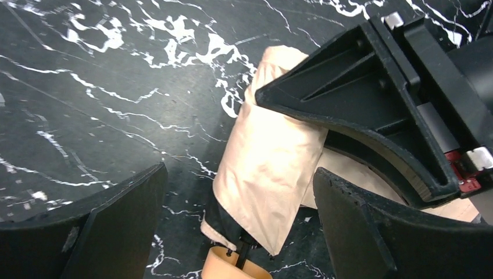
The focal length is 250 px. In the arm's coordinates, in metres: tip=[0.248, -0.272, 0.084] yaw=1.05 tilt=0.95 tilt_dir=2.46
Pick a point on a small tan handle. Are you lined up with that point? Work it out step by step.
Small tan handle: at (220, 268)
Going straight down, the gripper lands at: (232, 169)
Offset right in the image ≈ -0.006 m
Offset up in the image ≈ -0.074 m
Image right, in the arm's axes = (cos(yaw), sin(yaw)) = (cos(1.05), sin(1.05)) = (0.498, 0.867)
Image up, in the arm's axes = (-sin(yaw), cos(yaw)) = (-0.867, 0.498)
Move = offset right * image right + offset up * image up = -0.006 * (0.498, 0.867) + (-0.074) * (-0.867, 0.498) = (0.061, -0.042) m
Goal = tip + move = (0.248, -0.272) + (0.061, -0.042) = (0.309, -0.314) m
Distance to move = sqrt(0.061^2 + (-0.042)^2) = 0.074 m
Lined up (within 0.02 m)? 0.074 >= 0.02, so no
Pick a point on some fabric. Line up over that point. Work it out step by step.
Fabric: at (274, 155)
Going straight down, the gripper lands at: (232, 169)
Offset right in the image ≈ 0.027 m
Offset up in the image ≈ 0.010 m
Image right, in the arm's axes = (cos(yaw), sin(yaw)) = (cos(1.05), sin(1.05)) = (0.498, 0.867)
Image up, in the arm's axes = (-sin(yaw), cos(yaw)) = (-0.867, 0.498)
Move = offset right * image right + offset up * image up = 0.027 * (0.498, 0.867) + 0.010 * (-0.867, 0.498) = (0.005, 0.028) m
Goal = tip + move = (0.248, -0.272) + (0.005, 0.028) = (0.253, -0.244) m
Distance to move = sqrt(0.005^2 + 0.028^2) = 0.028 m
Already lined up (within 0.02 m)? 0.028 >= 0.02, so no
